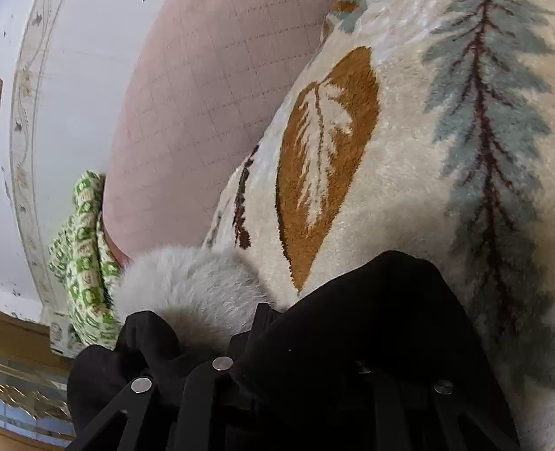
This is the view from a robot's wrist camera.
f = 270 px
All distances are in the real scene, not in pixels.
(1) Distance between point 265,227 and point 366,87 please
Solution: Approx. 13.1 cm.
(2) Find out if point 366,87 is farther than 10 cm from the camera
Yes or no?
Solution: Yes.
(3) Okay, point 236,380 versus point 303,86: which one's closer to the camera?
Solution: Point 236,380.
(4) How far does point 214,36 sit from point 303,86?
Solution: Approx. 13.1 cm.
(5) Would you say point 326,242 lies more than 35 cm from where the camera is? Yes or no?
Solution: No.
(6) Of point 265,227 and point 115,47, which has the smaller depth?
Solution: Point 265,227.
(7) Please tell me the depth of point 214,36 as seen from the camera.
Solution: Approx. 24.7 cm.
